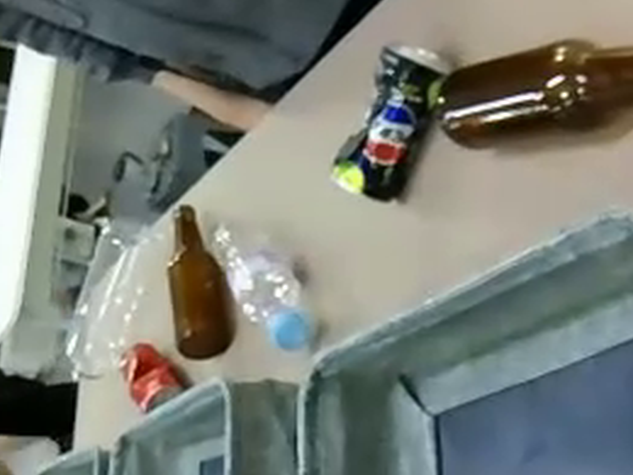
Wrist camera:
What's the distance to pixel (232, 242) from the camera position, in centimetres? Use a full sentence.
Pixel (232, 242) appears at a camera distance of 87.7cm.
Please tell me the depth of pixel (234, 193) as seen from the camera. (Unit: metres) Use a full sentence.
From the lens, pixel (234, 193) is about 0.919m away.
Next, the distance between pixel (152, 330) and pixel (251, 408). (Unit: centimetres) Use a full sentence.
Pixel (152, 330) and pixel (251, 408) sit about 46.3cm from each other.
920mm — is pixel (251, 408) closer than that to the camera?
yes
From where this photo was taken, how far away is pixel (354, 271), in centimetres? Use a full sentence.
The z-distance from the camera to pixel (354, 271) is 68.3cm.
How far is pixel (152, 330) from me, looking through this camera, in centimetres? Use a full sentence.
Along the camera's viewing axis, pixel (152, 330) is 106.0cm out.
